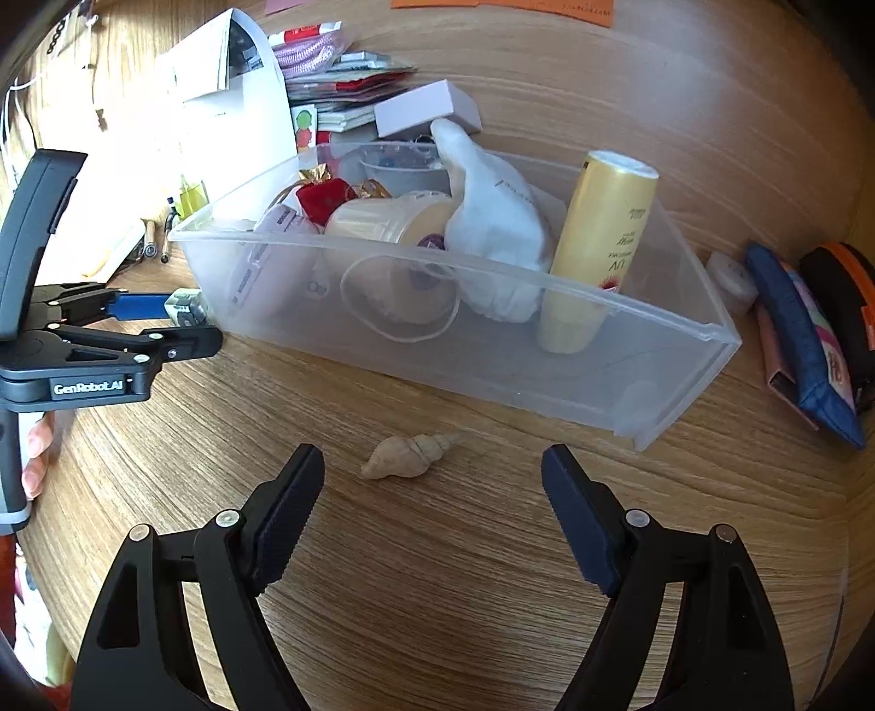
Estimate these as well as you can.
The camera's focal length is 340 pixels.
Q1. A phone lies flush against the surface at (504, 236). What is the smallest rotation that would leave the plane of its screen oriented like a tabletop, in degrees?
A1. 71

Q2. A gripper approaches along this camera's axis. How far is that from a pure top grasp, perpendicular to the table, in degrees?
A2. 42

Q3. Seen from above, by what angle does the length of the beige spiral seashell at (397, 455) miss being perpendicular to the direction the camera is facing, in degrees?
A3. 17

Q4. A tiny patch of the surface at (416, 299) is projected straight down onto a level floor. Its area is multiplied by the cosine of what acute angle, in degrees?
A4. 83

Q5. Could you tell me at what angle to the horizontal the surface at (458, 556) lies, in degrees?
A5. 0

